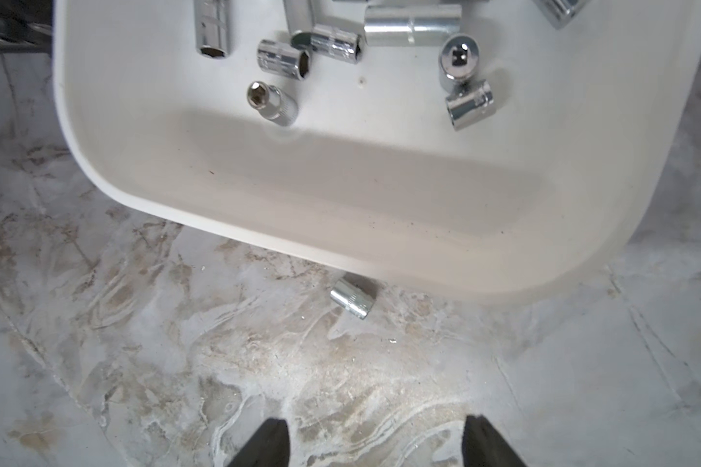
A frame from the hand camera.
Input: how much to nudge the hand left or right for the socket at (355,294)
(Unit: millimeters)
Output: 14 millimeters to the left
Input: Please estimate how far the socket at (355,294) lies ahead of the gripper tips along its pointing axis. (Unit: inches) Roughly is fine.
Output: approx. 4 inches
